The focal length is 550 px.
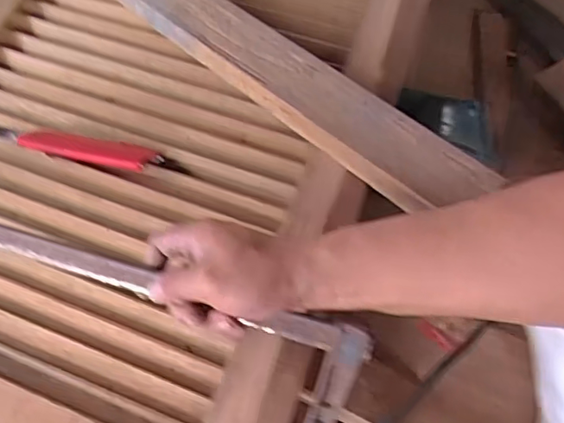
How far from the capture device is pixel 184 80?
1.897 feet

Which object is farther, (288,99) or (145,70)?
(145,70)

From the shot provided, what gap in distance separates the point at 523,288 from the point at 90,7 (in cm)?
54.0

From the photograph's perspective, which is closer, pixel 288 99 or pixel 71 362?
pixel 71 362

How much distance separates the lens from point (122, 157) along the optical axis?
52.0cm

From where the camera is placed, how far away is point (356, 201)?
52.5 cm

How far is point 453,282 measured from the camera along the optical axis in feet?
1.181

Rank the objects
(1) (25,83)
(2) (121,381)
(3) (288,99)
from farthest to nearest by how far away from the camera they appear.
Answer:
(1) (25,83), (3) (288,99), (2) (121,381)

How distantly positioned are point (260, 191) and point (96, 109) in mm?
197

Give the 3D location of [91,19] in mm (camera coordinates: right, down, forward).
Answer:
(-220, -221, 614)

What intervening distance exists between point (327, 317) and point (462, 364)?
6.00 inches

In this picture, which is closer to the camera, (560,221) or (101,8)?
(560,221)

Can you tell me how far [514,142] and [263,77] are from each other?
33.9cm

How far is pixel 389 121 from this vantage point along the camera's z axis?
500 millimetres

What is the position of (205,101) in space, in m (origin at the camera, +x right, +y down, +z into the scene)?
(-0.080, -0.113, 0.563)

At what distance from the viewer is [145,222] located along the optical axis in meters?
0.506

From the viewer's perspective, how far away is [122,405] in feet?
1.428

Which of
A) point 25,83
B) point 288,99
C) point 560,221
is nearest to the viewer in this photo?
point 560,221

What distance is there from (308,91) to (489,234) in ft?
0.758

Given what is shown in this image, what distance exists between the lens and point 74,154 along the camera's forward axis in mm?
518

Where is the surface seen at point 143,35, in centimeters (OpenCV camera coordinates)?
(-15.5, -19.8, 60.5)

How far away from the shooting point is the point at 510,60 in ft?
2.454

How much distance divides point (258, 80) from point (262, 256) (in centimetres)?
22.3
